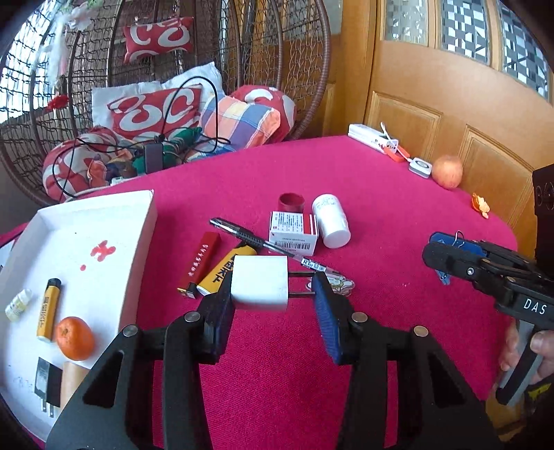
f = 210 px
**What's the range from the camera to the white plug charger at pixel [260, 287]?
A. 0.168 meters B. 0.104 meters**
B

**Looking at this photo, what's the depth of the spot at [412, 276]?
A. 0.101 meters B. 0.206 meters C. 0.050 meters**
B

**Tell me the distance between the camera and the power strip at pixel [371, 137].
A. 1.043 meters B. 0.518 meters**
B

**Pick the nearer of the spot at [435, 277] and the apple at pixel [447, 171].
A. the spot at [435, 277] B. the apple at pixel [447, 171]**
A

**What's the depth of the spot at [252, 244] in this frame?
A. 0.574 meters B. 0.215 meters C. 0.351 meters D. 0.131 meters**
B

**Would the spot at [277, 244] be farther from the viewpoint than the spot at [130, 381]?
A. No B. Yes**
B

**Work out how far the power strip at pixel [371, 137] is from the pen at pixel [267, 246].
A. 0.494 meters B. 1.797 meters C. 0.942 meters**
A

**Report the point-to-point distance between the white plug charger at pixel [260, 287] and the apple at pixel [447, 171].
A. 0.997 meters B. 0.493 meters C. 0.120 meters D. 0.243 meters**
B

